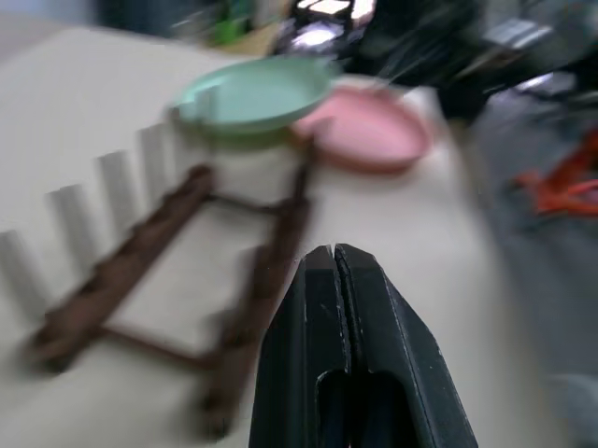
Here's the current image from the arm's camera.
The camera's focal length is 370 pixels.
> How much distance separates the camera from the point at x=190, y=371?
22.1 centimeters
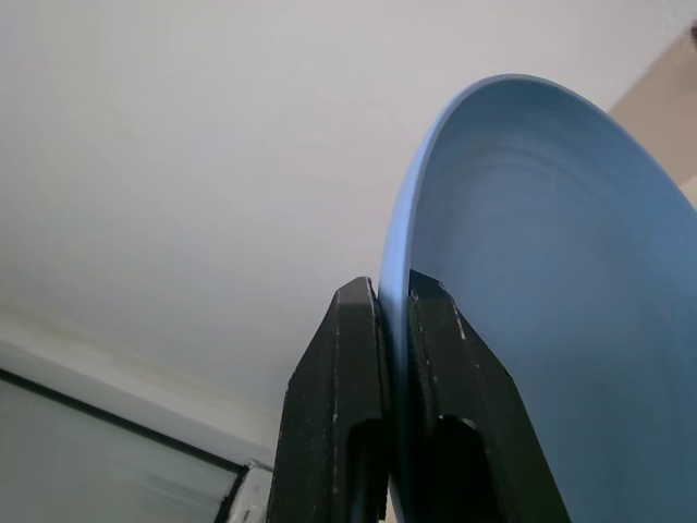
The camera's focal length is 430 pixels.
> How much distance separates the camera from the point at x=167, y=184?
84.9 centimeters
